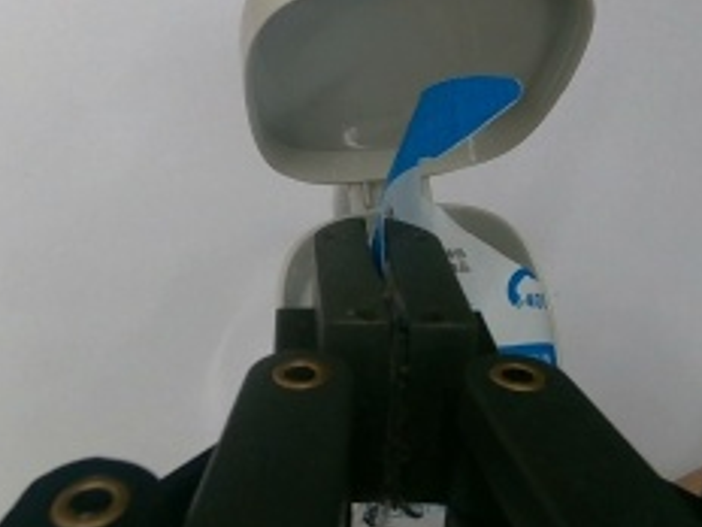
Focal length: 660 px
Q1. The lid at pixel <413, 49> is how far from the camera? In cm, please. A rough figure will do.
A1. About 15 centimetres

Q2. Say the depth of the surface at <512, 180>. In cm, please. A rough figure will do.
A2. About 31 centimetres

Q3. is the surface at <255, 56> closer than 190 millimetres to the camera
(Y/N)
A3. Y

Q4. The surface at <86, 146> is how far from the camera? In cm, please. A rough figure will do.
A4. About 31 centimetres

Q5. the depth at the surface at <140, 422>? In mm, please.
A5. About 264 millimetres

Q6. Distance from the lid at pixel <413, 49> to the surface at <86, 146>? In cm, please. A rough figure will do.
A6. About 21 centimetres

